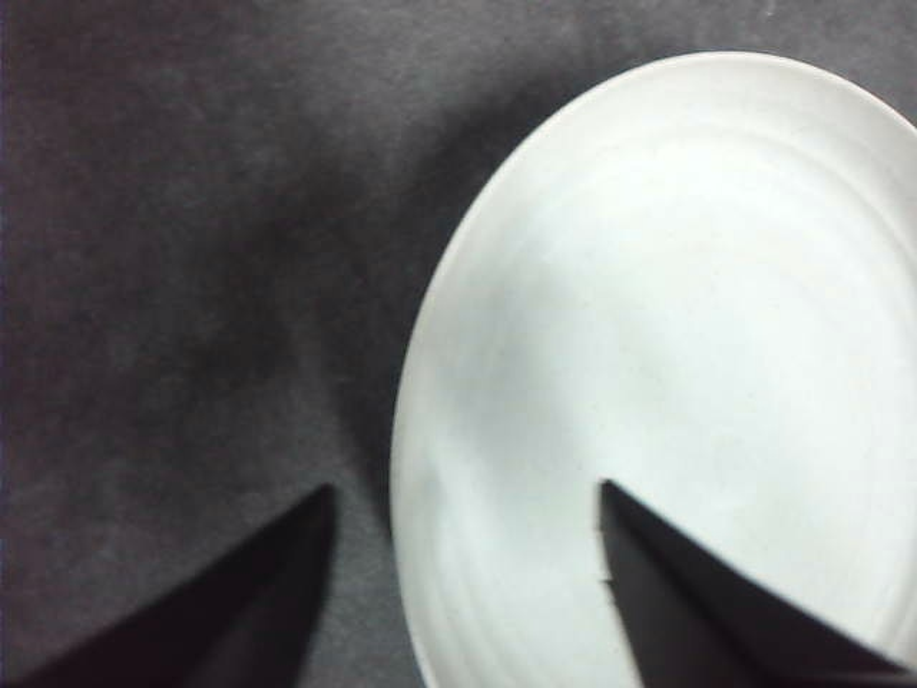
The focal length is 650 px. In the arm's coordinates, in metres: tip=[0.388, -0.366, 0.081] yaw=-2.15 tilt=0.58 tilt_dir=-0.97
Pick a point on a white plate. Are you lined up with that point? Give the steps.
White plate: pixel (674, 360)
Spot straight below the gripper: (441, 492)
Gap right in the picture: about 0.071 m
Gap up in the picture: about 0.036 m
Picture right, in the arm's axes = (cos(yaw), sin(yaw)) = (cos(-2.15), sin(-2.15)) = (-0.547, -0.837)
Picture up, in the arm's axes = (-sin(yaw), cos(yaw)) = (0.837, -0.547)
Move = gap right * picture right + gap up * picture up = 0.071 * (-0.547, -0.837) + 0.036 * (0.837, -0.547) = (-0.009, -0.079) m
Goal = tip + move = (0.388, -0.366) + (-0.009, -0.079) = (0.379, -0.445) m
Length of the move = sqrt((-0.009)^2 + (-0.079)^2) = 0.080 m
Lined up (within 0.02 m)? 0.080 >= 0.02, so no
